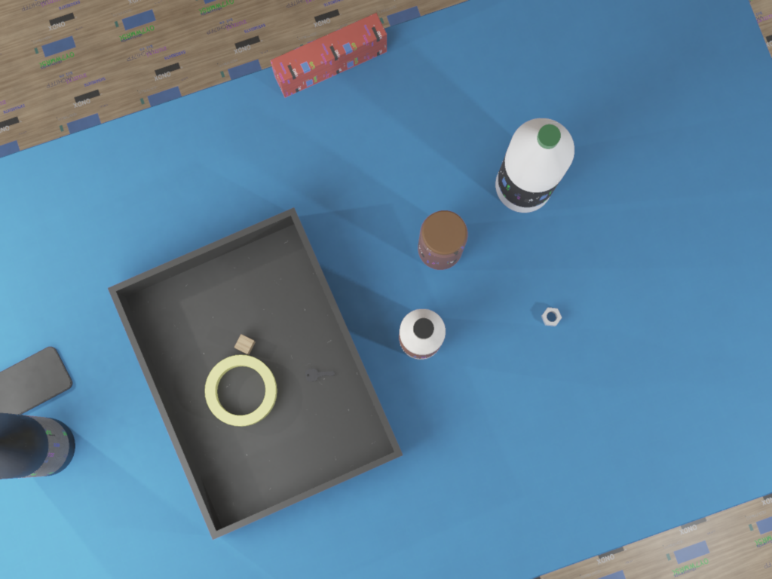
Question: Tell me how far into the scene the bottle at pixel (534,164) sits, measured from the camera. Measure in meters.
Answer: 1.73 metres

Question: How far is the box at pixel (329,55) from where the picture was taken? Measure in meters.
Answer: 1.92 metres

Question: What depth does the camera see the spot at (460,447) at? Measure in meters.
Answer: 1.94 metres

